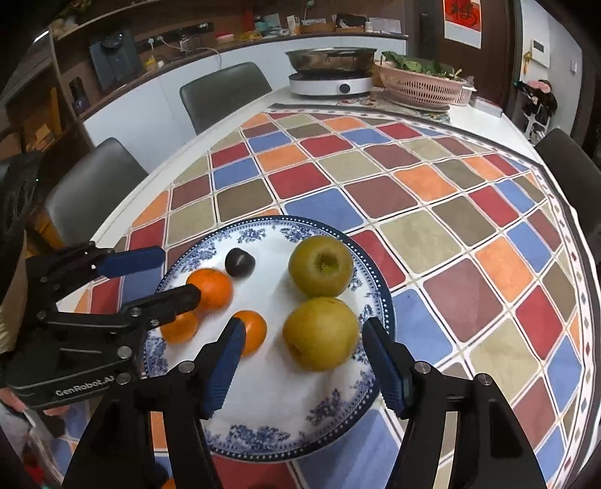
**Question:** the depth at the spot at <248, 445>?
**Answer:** ~4.5 in

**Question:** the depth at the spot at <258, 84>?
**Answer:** ~27.6 in

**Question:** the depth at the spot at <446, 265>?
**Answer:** ~7.5 in

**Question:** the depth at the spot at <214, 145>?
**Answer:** ~16.1 in

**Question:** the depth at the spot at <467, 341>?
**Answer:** ~5.7 in

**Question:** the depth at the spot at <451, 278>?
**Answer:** ~7.1 in

